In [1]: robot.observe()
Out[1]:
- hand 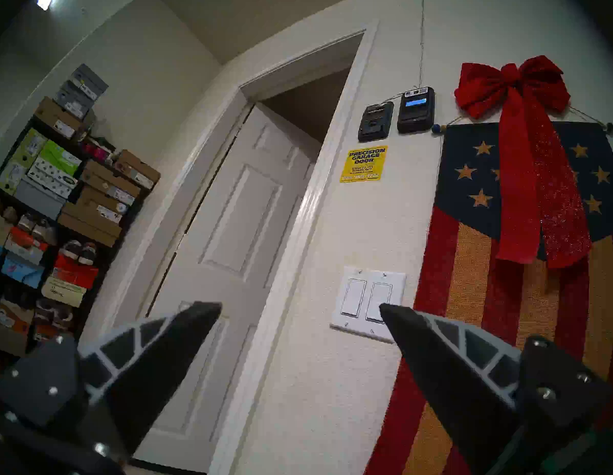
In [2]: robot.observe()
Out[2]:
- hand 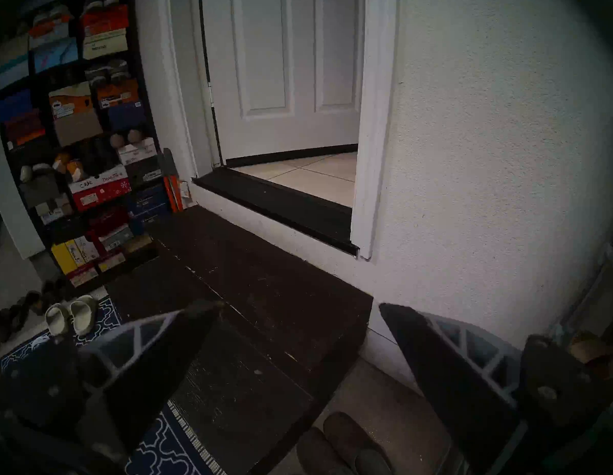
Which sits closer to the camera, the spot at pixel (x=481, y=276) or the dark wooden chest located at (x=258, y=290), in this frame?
spot at pixel (x=481, y=276)

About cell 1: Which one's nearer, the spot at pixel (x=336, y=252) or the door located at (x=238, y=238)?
spot at pixel (x=336, y=252)

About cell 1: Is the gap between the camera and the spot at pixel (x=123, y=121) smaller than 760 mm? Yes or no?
no

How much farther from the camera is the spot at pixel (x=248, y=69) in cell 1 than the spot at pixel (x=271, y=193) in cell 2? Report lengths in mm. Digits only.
569

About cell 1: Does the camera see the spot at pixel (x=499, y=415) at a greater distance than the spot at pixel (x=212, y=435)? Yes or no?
no

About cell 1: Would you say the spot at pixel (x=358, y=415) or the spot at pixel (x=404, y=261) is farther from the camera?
spot at pixel (x=404, y=261)

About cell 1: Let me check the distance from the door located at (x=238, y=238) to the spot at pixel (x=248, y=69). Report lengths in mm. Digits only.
1069

